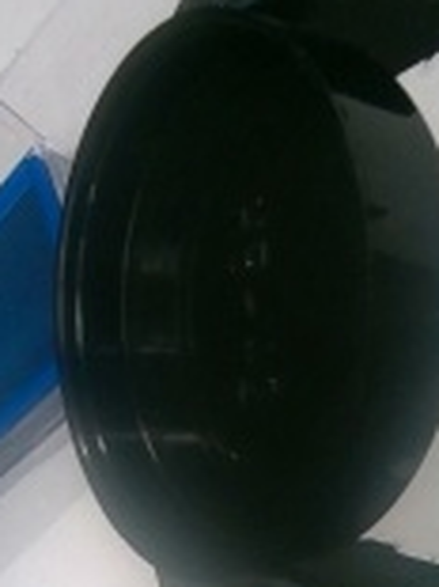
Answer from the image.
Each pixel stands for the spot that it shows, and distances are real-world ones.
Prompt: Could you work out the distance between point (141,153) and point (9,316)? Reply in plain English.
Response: Best guess: 0.163 m.

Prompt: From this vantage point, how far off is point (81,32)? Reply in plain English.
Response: Roughly 0.314 m from the viewpoint.

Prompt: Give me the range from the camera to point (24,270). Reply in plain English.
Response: I'd estimate 0.270 m.

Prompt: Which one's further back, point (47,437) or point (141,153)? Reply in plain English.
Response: Point (47,437) is further away.

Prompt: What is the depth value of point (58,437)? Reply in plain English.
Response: About 0.256 m.

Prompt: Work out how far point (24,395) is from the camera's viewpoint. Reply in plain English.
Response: Roughly 0.251 m.

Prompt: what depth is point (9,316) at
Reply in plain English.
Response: 0.267 m, roughly.

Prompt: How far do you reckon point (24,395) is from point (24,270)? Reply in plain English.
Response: 0.043 m or so.

